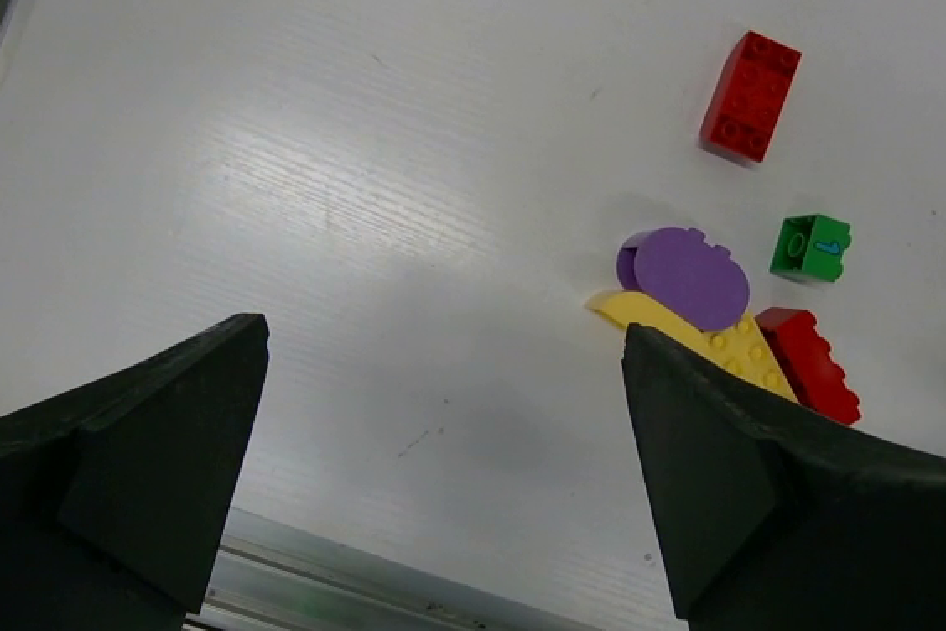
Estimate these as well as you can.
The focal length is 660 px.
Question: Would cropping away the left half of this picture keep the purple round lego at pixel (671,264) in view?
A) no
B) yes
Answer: B

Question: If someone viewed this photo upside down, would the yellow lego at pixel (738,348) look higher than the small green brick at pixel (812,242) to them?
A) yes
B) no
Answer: A

